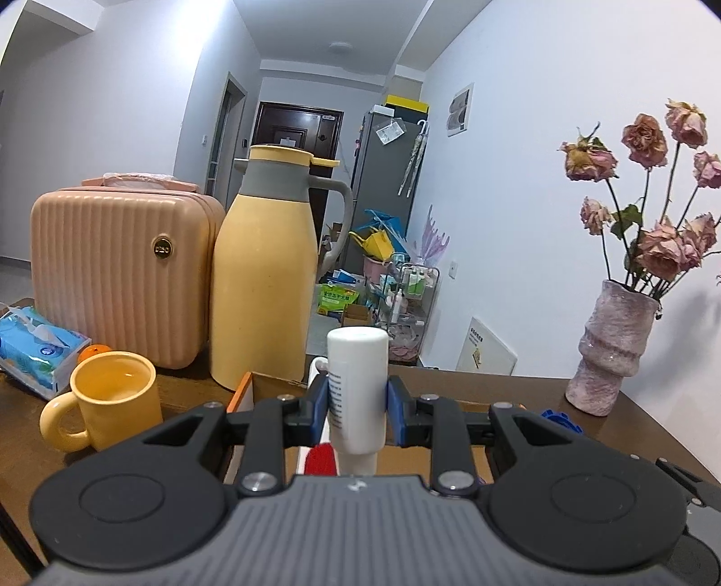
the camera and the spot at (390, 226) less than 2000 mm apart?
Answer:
no
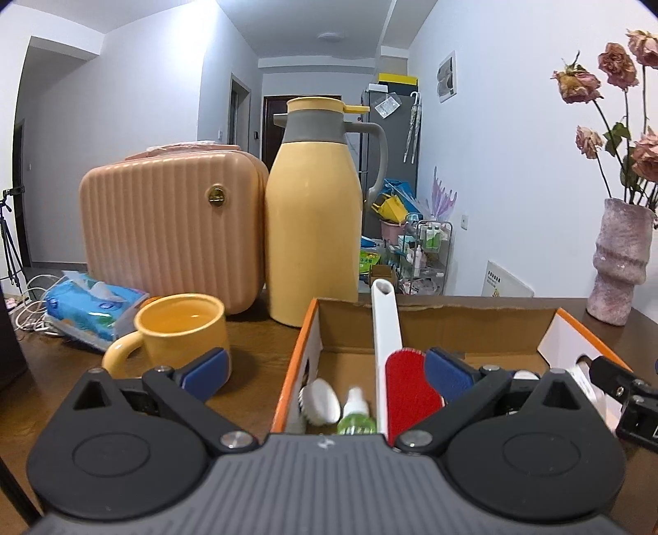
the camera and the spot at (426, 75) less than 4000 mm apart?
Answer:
yes
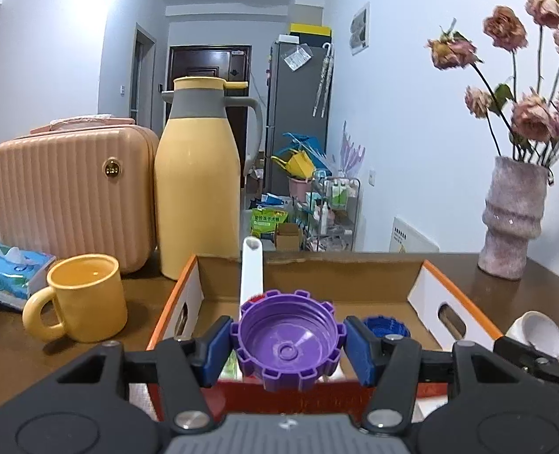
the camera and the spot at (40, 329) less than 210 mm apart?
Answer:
no
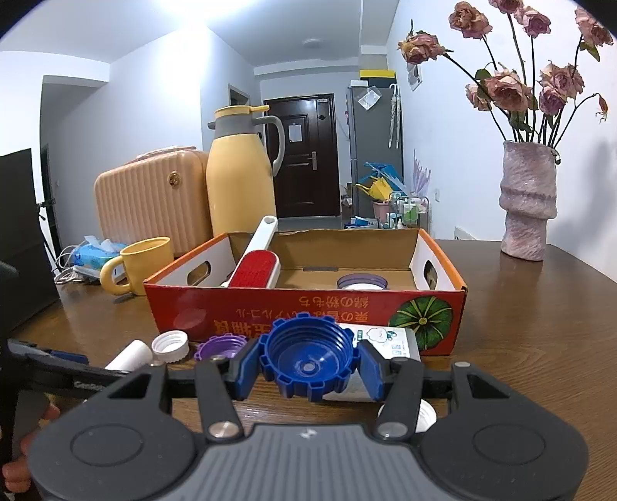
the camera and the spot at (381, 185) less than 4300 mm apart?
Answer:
yes
